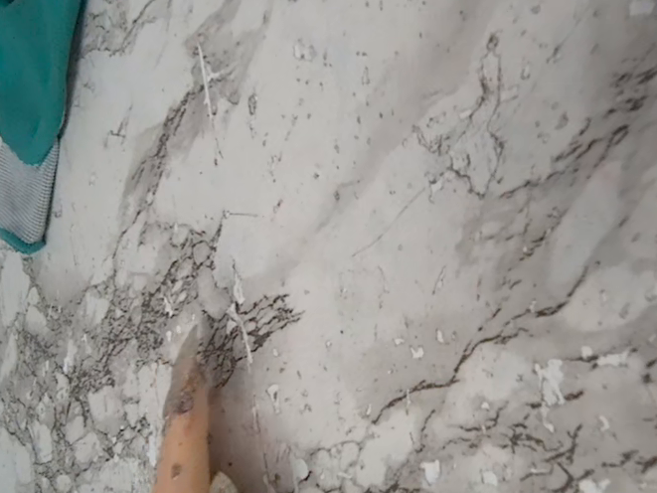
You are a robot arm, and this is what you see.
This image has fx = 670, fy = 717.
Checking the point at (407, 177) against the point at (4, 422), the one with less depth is the point at (407, 177).
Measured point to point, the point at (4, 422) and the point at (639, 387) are 0.443 m apart.
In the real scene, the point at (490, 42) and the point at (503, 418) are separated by 0.091 m, point to point.
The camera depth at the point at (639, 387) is 0.139 m.
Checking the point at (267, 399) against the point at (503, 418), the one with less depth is the point at (503, 418).
